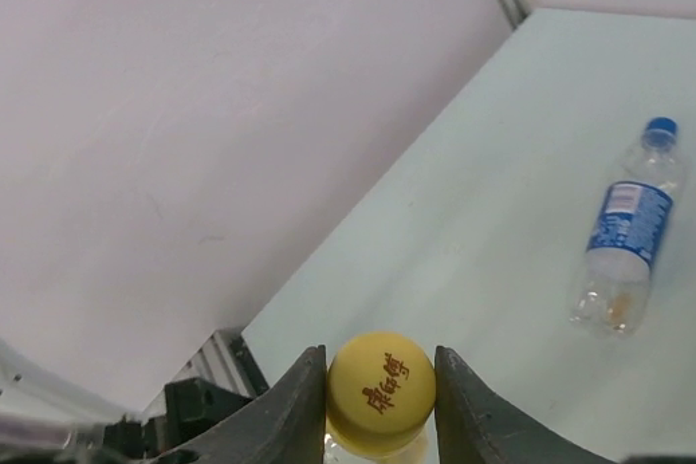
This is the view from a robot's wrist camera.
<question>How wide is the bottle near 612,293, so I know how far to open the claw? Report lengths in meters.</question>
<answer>around 0.057 m</answer>
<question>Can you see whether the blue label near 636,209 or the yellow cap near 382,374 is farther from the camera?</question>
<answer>the blue label</answer>
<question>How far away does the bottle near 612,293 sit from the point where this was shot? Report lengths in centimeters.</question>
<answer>around 48.0 cm</answer>
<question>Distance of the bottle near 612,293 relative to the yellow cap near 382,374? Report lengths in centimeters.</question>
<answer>around 40.2 cm</answer>
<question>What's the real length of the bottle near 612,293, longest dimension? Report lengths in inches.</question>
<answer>around 9.1 in</answer>
